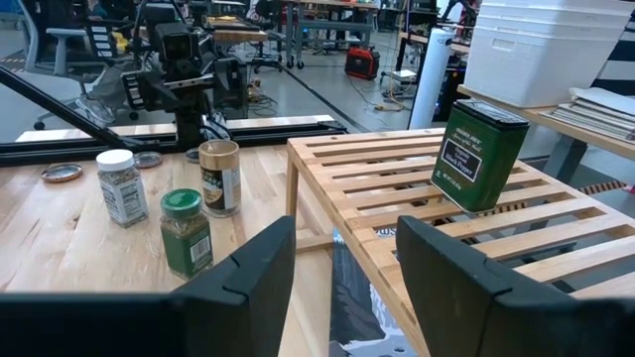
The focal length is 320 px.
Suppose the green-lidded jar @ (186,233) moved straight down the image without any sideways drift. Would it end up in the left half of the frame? yes
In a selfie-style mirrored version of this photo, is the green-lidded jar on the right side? yes
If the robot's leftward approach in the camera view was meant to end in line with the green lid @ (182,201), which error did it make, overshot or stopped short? stopped short
